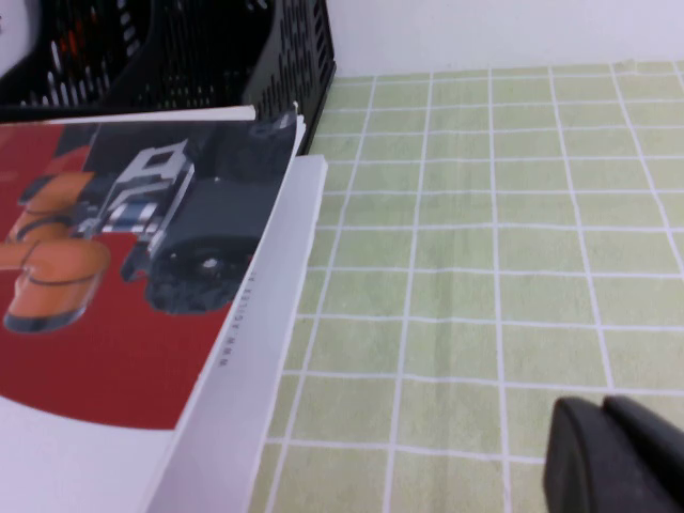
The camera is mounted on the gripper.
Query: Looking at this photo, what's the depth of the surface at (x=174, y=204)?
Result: 9.9 inches.
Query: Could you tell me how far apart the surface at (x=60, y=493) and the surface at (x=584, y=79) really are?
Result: 19.1 inches.
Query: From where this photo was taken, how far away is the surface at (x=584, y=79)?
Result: 20.2 inches.
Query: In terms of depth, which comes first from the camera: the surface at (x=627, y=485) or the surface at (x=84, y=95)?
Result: The surface at (x=627, y=485).
